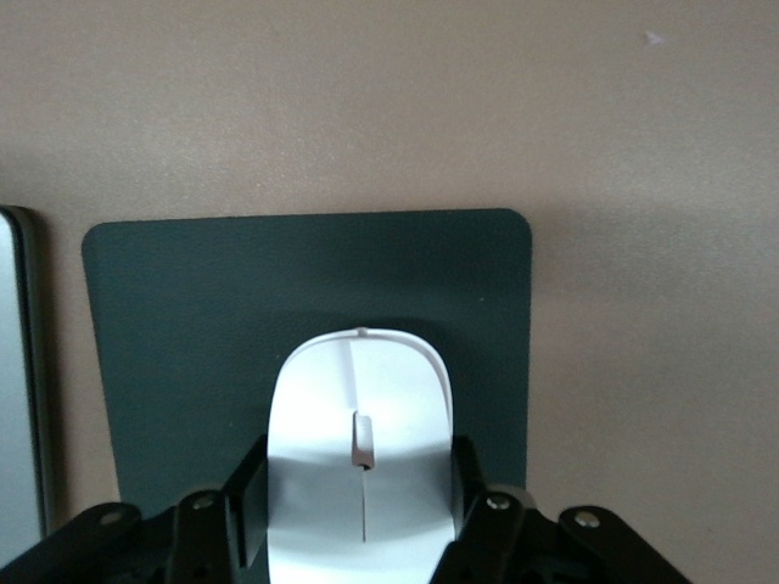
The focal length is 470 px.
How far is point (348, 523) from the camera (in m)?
0.145
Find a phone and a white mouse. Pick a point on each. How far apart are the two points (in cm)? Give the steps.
Phone: at (26, 477), depth: about 17.5 cm
White mouse: at (360, 408), depth: about 14.2 cm
Gap across the image: about 13.2 cm
Depth gap = 17.5 - 14.2 = 3.3 cm
Straight-line distance = sqrt(gap across the image^2 + depth gap^2) = sqrt(13.2^2 + 3.3^2) = 13.6 cm
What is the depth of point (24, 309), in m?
0.164
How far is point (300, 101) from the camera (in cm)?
16.2
